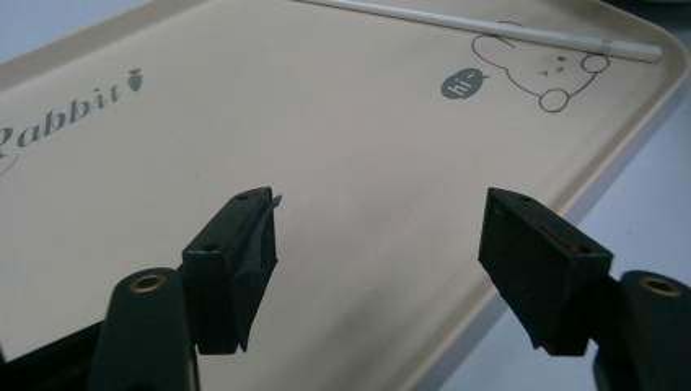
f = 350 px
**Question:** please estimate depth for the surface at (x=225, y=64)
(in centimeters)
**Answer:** 21.5cm

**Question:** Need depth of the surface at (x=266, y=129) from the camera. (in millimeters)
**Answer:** 187mm

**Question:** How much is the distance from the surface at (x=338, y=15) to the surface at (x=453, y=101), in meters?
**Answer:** 0.105m

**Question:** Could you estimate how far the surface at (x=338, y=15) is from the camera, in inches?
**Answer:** 9.4in

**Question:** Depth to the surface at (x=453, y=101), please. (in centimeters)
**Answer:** 19.6cm

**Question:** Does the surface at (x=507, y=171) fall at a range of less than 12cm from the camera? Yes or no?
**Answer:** no

